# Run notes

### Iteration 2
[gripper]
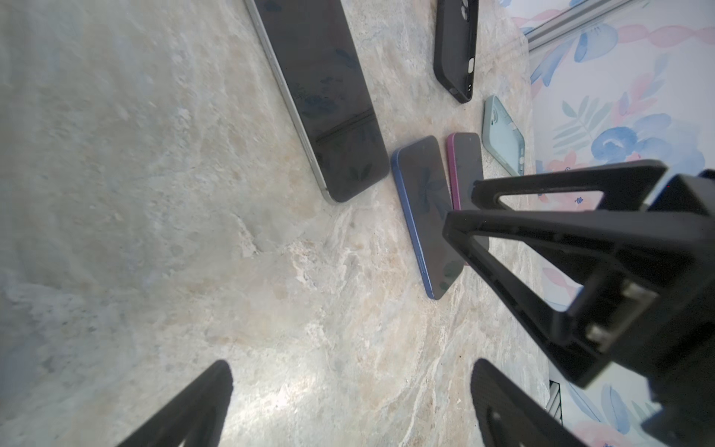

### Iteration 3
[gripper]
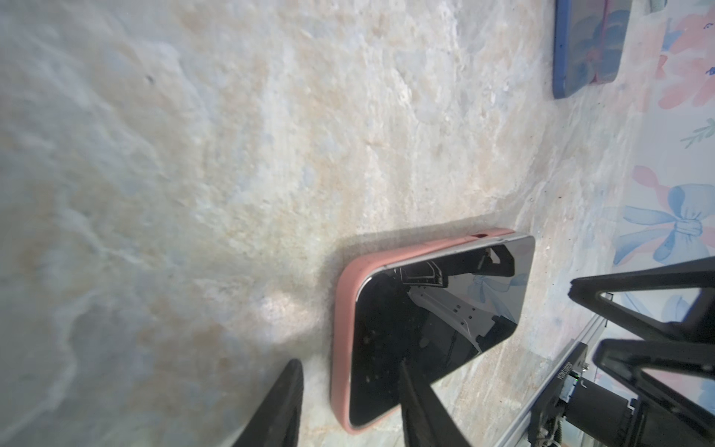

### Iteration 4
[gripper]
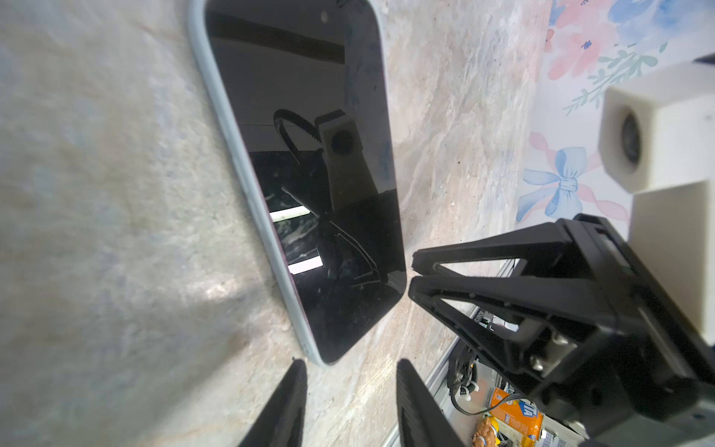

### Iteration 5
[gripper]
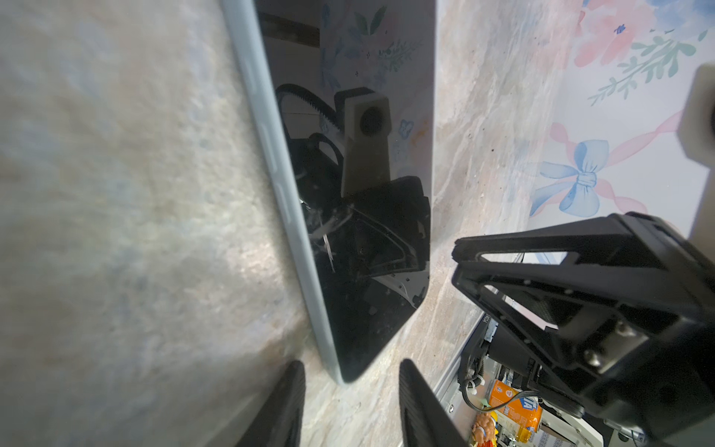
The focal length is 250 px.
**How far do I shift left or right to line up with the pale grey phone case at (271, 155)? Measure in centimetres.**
2.0 to the left

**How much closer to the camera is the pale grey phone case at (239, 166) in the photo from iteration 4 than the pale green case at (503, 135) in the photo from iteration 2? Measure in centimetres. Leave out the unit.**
29.5

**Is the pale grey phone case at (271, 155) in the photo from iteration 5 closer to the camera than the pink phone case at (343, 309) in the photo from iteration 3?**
yep

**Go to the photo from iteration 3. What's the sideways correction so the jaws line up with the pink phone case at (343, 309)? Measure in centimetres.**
0.2 to the left

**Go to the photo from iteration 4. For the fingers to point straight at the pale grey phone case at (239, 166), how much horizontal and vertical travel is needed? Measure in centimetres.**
3.8 to the left and 6.7 up

